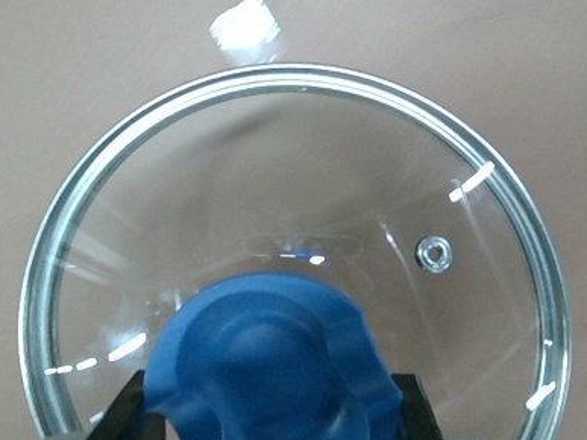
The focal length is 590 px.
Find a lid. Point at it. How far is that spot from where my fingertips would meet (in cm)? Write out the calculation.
Where the fingertips would meet: pixel (275, 398), depth ≈ 16.4 cm
Lid: pixel (326, 176), depth ≈ 28.1 cm
Forward = object depth − fingertip depth = 28.1 − 16.4 = 11.7 cm
Right of the fingertips ≈ 1.7 cm
Down from the fingertips ≈ -6.2 cm
Distance = √(forward² + right² + down²) = √(11.7² + 1.7² + (-6.2)²) = 13.3 cm
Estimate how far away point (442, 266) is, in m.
0.290
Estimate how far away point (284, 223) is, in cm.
28.5
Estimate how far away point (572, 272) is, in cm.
30.3
